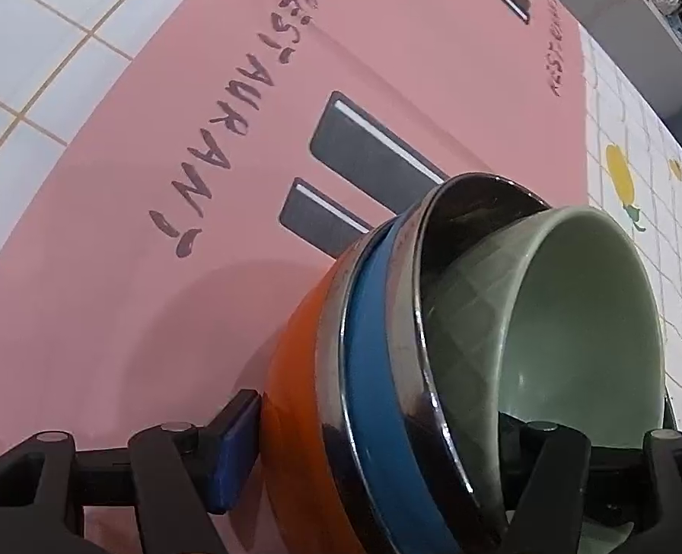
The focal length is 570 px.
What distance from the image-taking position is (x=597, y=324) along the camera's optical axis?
180 mm

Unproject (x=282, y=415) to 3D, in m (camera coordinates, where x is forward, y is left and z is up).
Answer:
(0.129, 0.014, -0.032)

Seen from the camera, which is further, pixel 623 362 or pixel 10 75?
pixel 623 362

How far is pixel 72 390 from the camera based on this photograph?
5.40 inches

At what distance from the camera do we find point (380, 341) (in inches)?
4.46

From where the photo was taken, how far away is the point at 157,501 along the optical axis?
0.251ft

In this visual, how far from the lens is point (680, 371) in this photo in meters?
0.376

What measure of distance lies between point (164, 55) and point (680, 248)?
1.518 feet

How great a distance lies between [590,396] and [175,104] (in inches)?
6.94

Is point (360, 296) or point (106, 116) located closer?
point (360, 296)

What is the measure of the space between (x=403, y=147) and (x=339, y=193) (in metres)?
0.050

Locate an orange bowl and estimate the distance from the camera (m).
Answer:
(295, 386), 0.126 m

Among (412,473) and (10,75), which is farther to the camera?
(10,75)

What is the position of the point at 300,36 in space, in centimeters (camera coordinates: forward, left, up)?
(23.1, 1.8, 10.4)

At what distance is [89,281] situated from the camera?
14.9 cm

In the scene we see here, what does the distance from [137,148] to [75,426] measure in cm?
8.8

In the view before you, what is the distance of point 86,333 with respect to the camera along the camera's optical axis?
0.144 m

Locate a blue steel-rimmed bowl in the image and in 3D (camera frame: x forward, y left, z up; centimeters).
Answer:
(384,370), at (11.0, -0.8, -1.8)

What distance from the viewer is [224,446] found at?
4.22 inches

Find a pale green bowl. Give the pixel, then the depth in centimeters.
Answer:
(575, 308), 18.1 centimeters

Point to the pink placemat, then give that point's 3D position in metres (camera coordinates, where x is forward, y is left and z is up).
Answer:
(209, 63), at (0.197, 0.049, 0.079)
